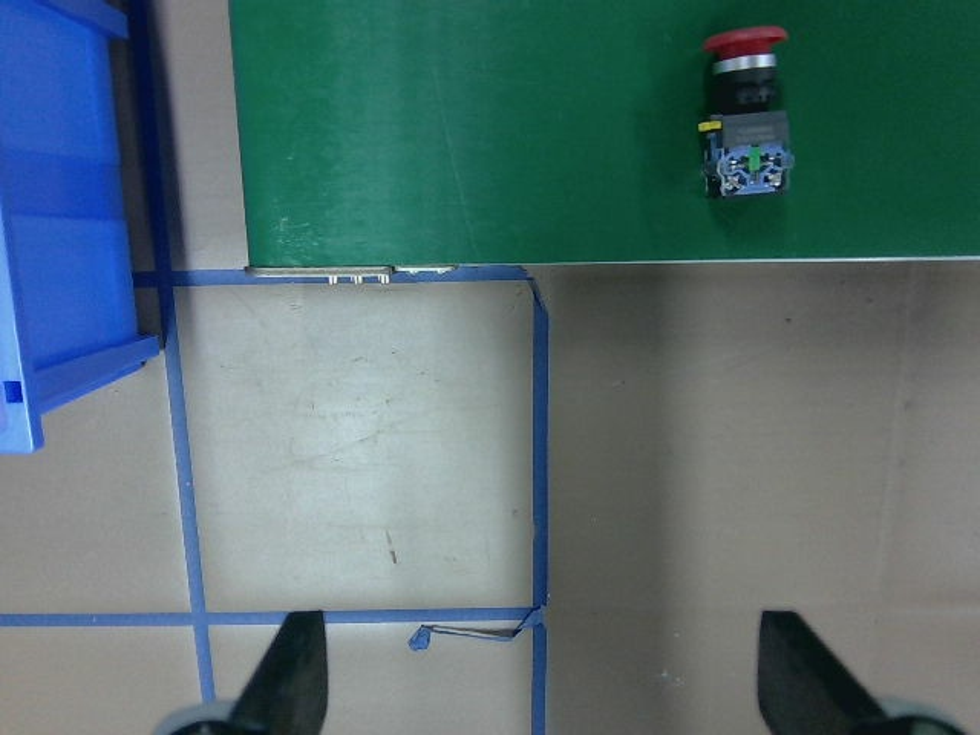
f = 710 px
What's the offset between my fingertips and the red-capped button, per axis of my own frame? right: 11.2 cm, then up: 19.5 cm, then forward: 20.3 cm
